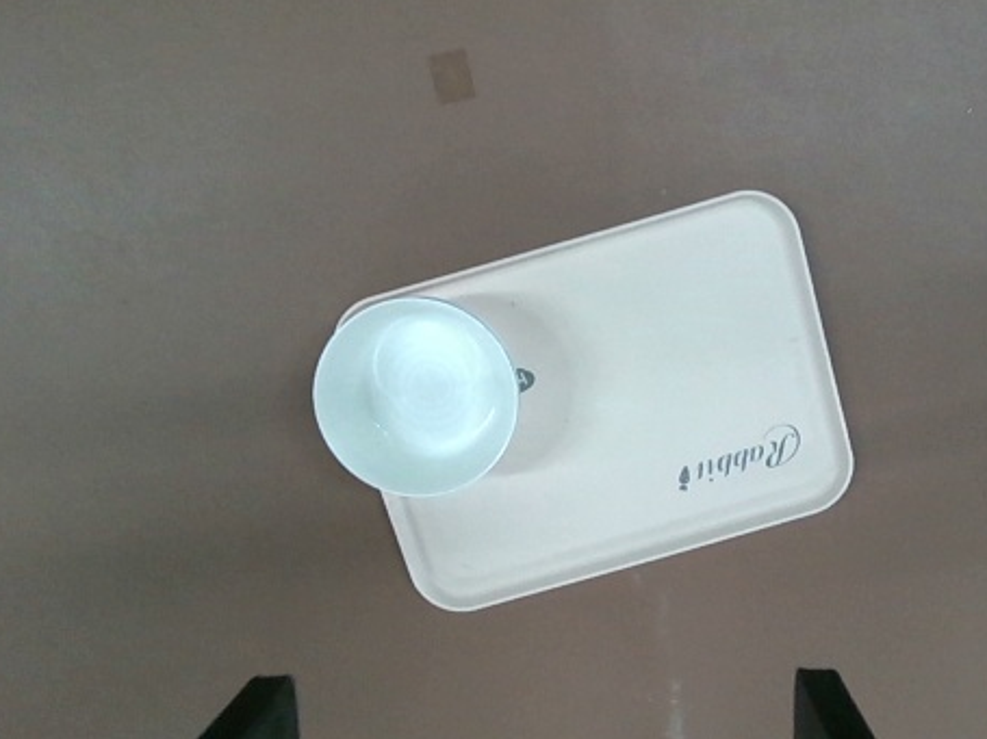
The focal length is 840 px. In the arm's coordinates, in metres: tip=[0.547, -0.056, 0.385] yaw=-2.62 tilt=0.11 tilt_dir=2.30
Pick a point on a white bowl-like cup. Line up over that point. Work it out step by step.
White bowl-like cup: at (415, 389)
Spot straight below the gripper: (572, 349)
Error right in the image ≈ -0.100 m
Error up in the image ≈ -0.019 m
Image right, in the arm's axes = (cos(yaw), sin(yaw)) = (cos(-2.62), sin(-2.62)) = (-0.867, -0.498)
Image up, in the arm's axes = (-sin(yaw), cos(yaw)) = (0.498, -0.867)
Move = error right * image right + error up * image up = -0.100 * (-0.867, -0.498) + (-0.019) * (0.498, -0.867) = (0.077, 0.066) m
New position = tip + move = (0.547, -0.056) + (0.077, 0.066) = (0.624, 0.010) m
Distance to move = sqrt(0.077^2 + 0.066^2) = 0.101 m
Lined up before moving (within 0.02 m)? 0.101 >= 0.02, so no
